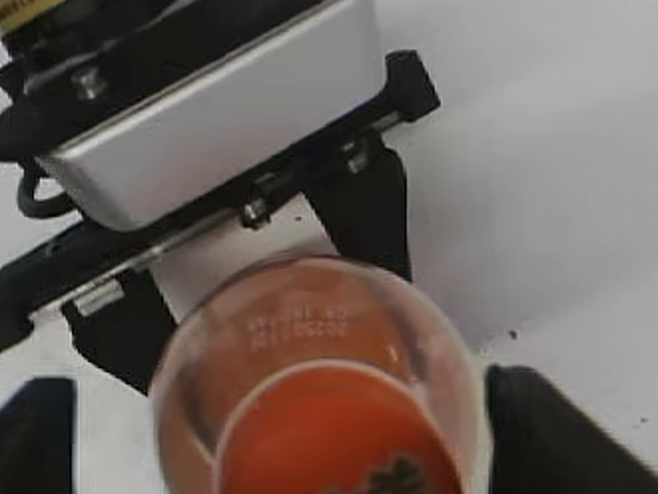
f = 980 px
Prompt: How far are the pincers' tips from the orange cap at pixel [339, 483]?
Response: Roughly 0.4 inches.

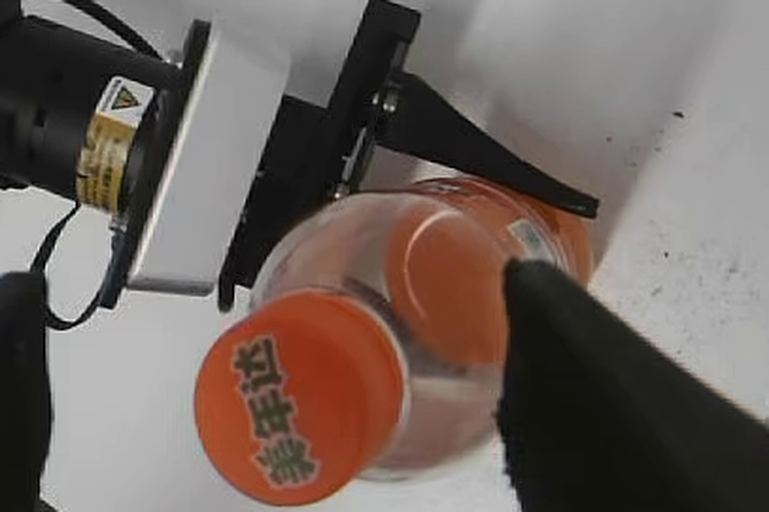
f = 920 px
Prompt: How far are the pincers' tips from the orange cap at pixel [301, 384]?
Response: Roughly 0.9 inches.

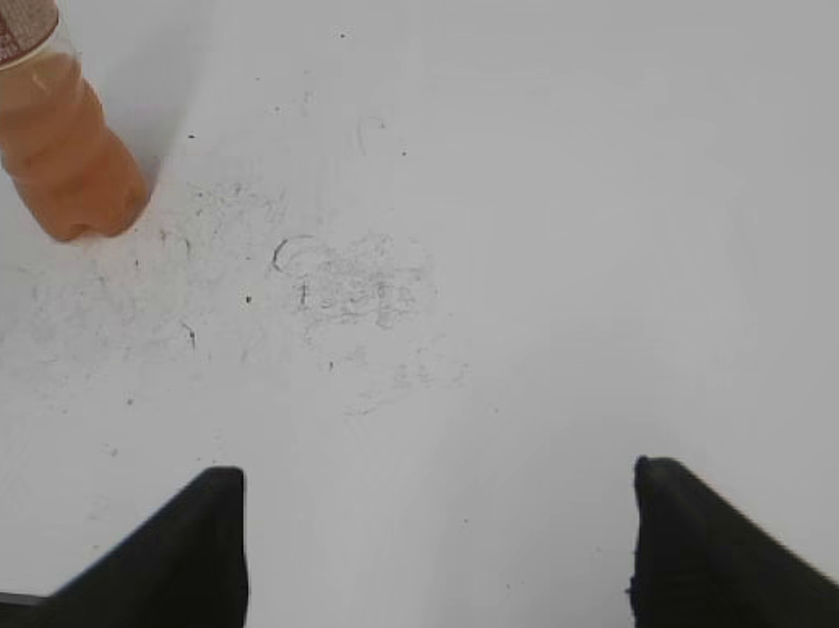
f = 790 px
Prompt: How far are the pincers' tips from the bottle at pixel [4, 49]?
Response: Roughly 12.7 inches.

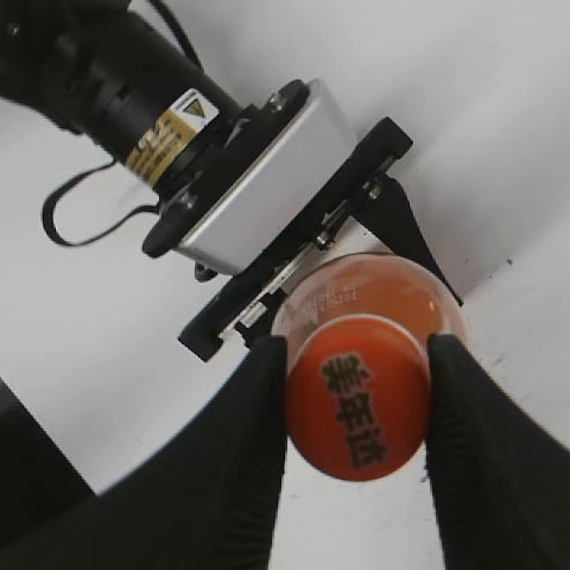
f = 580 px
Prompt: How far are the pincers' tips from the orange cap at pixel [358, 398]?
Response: Roughly 0.4 inches.

